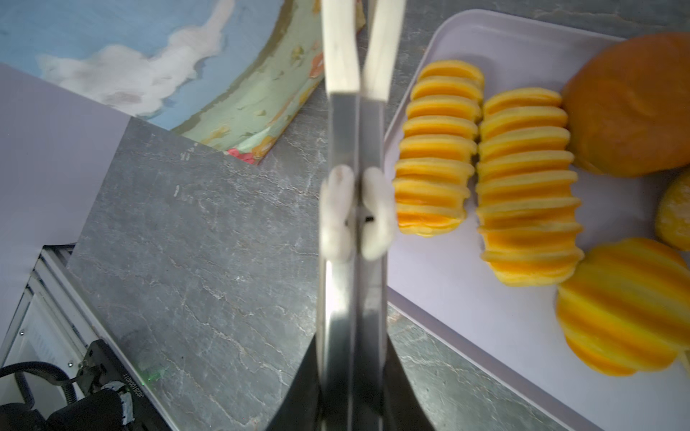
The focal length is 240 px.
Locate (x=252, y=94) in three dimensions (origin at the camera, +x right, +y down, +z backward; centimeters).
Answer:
(-8.4, -9.2, -21.0)

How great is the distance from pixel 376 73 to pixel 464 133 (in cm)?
15.8

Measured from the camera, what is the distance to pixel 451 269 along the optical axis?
0.224 metres

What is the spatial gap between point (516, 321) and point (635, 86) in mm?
177

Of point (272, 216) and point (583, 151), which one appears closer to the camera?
point (583, 151)

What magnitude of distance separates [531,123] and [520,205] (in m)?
0.059

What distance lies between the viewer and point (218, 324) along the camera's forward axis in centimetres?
30.5

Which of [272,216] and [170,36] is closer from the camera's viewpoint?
[170,36]

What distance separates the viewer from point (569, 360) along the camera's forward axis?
191 mm

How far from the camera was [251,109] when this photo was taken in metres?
0.224

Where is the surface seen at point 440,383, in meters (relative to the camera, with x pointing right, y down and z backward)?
(0.083, 0.150, -0.220)

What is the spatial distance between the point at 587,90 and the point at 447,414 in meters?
0.267

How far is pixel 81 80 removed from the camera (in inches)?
5.37

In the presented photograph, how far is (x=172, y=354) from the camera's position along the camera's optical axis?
1.067 feet

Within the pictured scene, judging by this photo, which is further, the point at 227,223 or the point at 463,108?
the point at 227,223

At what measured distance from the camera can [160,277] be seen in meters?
0.346

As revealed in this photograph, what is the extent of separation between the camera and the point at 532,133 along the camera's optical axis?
0.176 m
